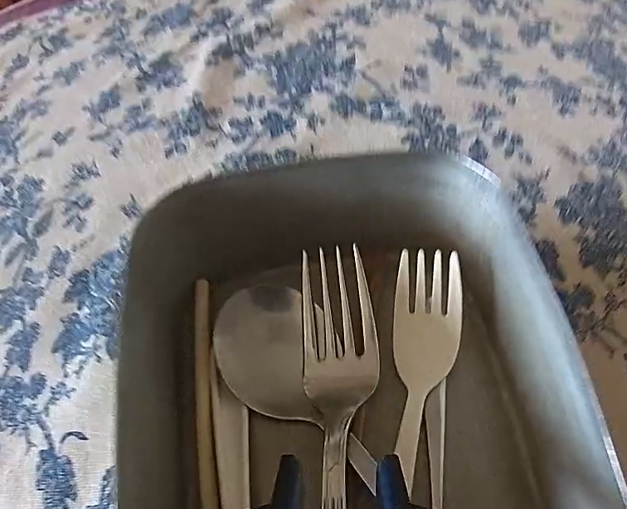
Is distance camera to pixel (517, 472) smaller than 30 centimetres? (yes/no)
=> yes
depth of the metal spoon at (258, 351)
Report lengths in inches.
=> 6.7 inches.
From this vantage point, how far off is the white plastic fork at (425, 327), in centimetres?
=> 17.5 centimetres, roughly.
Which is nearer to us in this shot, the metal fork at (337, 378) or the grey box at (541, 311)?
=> The closer one is the grey box.
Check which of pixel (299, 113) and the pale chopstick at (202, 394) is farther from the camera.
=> Looks like pixel (299, 113).
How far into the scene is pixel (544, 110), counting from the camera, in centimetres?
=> Somewhere near 28.4 centimetres.
